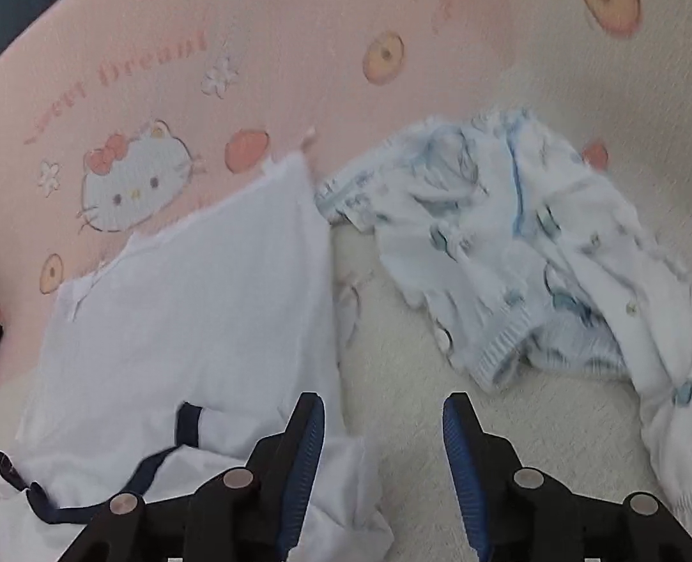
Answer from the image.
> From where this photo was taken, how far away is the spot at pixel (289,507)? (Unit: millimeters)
73 mm
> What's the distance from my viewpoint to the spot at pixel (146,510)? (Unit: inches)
2.6 in
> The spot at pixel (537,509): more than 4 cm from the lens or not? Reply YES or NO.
YES
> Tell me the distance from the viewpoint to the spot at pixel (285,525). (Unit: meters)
0.068 m
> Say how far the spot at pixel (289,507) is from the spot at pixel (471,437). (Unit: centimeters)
4.7 cm
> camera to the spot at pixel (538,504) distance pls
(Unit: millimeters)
59 mm
